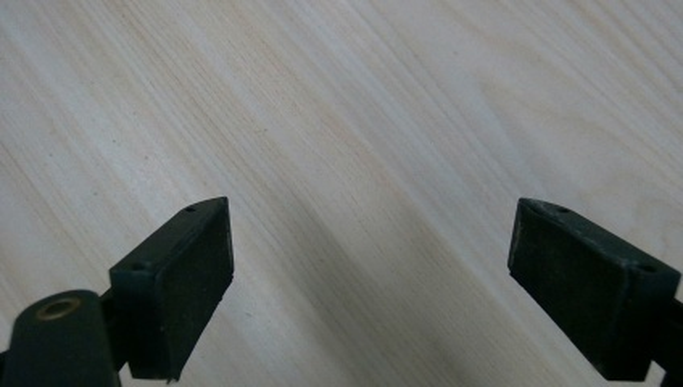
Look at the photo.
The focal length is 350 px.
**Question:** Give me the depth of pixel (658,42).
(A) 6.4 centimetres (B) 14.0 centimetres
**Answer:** B

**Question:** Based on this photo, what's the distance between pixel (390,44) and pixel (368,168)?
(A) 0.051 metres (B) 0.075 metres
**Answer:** A

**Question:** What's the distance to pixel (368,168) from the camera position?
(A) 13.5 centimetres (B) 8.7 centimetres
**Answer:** A

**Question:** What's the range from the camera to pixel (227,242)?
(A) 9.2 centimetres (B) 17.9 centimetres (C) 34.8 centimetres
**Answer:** A

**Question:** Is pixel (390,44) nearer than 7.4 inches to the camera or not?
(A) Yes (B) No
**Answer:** A

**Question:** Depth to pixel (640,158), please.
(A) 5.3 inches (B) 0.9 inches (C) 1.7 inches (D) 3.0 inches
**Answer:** A

